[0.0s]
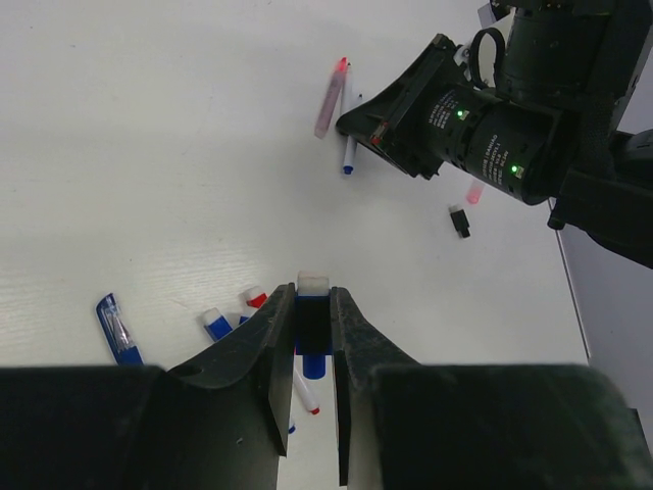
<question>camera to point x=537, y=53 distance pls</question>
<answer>It's about 21.9 centimeters away.</answer>
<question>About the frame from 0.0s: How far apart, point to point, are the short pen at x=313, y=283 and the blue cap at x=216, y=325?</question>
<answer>The distance is about 16.2 centimeters.</answer>
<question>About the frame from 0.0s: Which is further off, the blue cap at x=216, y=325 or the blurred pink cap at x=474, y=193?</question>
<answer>The more distant is the blurred pink cap.</answer>
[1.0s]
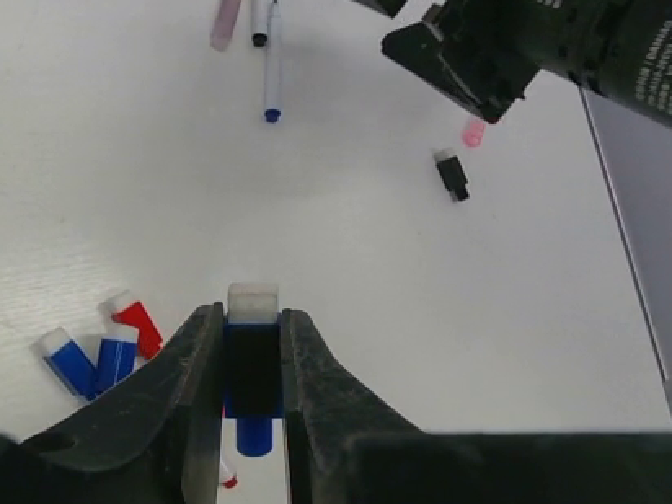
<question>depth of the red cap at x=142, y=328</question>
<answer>Around 29.7 centimeters.</answer>
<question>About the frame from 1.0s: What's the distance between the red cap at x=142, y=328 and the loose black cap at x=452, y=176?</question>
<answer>My estimate is 27.1 centimeters.</answer>
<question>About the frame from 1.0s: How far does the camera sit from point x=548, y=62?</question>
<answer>27.1 centimeters.</answer>
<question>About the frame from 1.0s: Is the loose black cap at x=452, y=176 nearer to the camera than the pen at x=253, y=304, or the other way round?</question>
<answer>The pen is nearer the lens.</answer>
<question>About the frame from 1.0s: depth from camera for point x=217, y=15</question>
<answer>Close to 38.1 centimeters.</answer>
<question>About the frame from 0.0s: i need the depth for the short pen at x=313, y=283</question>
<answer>14.2 centimeters, roughly.</answer>
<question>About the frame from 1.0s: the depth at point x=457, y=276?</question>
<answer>About 47.3 centimeters.</answer>
